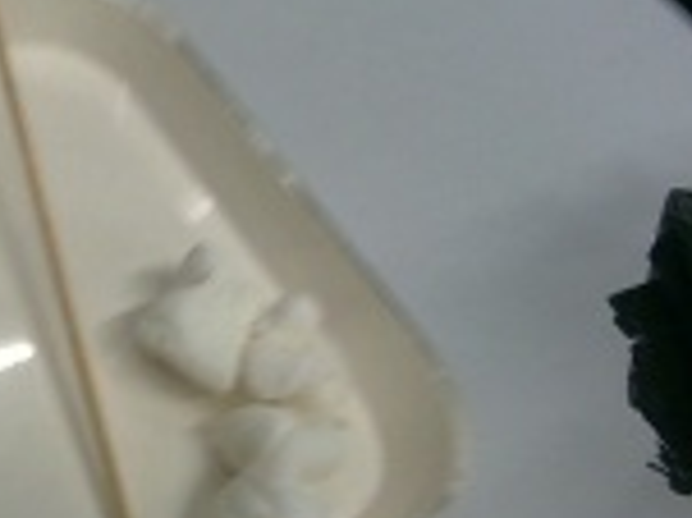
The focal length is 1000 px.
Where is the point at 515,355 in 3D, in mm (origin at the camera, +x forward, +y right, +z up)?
(265, 41, -24)

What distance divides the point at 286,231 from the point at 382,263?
0.041 m

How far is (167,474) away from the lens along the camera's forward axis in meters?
0.183

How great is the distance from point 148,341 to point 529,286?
0.131 meters

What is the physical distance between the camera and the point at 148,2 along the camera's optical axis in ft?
0.904

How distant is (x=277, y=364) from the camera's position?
19.3cm

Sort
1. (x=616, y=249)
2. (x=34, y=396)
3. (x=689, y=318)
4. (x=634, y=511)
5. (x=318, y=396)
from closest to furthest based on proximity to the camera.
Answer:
(x=689, y=318) → (x=34, y=396) → (x=318, y=396) → (x=634, y=511) → (x=616, y=249)

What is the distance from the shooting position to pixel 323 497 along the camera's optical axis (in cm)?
18.5

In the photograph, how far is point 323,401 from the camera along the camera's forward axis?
0.204 meters

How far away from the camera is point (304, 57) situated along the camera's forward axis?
30.0 cm

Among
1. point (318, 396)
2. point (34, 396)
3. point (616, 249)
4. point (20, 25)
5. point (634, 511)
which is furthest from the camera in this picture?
point (616, 249)

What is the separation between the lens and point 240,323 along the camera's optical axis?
0.193 m

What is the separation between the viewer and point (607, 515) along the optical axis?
24.7 cm

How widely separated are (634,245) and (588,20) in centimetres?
13.7

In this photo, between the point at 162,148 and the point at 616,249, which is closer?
the point at 162,148

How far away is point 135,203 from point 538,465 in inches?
4.39

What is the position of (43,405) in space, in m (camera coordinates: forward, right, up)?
(0.177, -0.055, -0.027)

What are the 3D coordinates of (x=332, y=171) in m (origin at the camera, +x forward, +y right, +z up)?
(0.272, -0.005, 0.024)

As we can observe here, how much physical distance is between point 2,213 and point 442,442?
101 millimetres

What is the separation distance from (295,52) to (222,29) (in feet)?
0.081

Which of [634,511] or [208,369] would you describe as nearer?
[208,369]

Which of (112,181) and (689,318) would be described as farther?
(112,181)

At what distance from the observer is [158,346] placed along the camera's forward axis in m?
0.190
